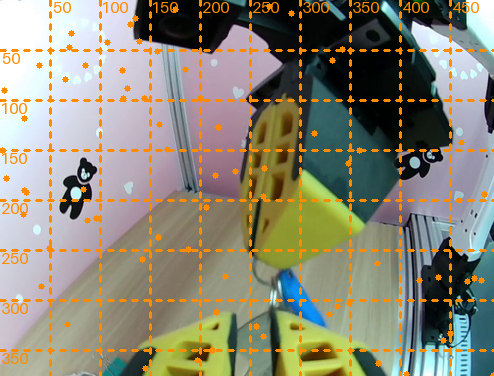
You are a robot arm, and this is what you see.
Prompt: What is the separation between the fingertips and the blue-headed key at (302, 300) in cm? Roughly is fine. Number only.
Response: 2

